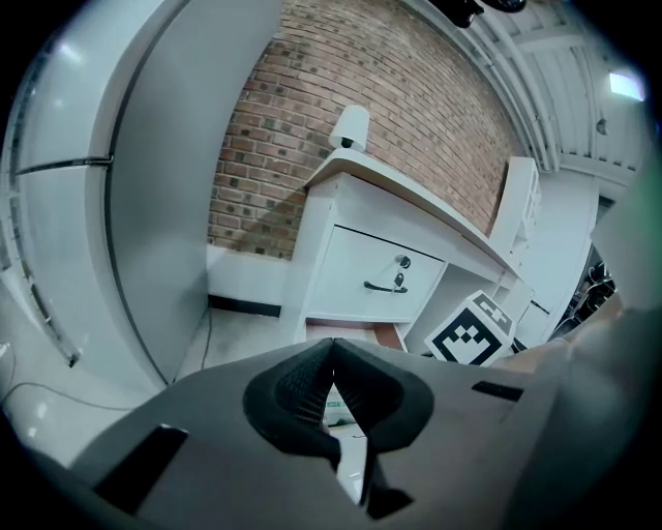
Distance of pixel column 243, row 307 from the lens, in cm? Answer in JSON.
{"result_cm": 83.7}

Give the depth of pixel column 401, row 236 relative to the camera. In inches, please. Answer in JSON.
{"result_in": 11.6}

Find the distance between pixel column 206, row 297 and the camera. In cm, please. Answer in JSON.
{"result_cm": 71.7}

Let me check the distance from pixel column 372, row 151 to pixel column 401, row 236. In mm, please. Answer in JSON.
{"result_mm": 714}

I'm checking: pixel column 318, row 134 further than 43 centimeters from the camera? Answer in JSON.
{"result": true}

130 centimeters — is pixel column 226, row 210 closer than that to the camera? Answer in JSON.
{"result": true}

